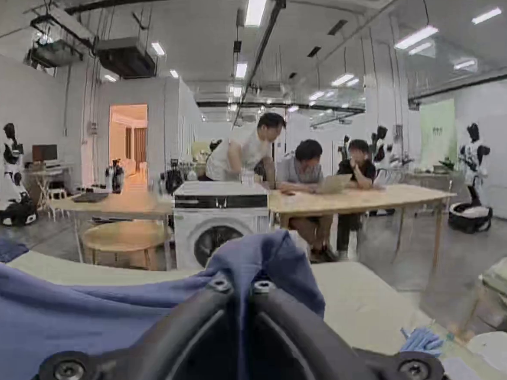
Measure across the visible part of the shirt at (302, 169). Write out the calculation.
Actual span ≈ 45.5 cm
Endpoints: (276, 168), (322, 171)
Span in the image = √((322 - 276)² + (171 - 168)²) = 46 px
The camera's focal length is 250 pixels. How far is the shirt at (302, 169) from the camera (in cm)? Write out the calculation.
Depth = focal length × actual span / span in the image = 250 × 45.5 / 46 = 247.3 cm
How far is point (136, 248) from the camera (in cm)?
159.2
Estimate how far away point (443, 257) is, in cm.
199.4
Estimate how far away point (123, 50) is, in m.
4.665
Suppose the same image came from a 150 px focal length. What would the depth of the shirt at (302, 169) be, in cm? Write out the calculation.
Depth = focal length × actual span / span in the image = 150 × 45.5 / 46 = 148.4 cm
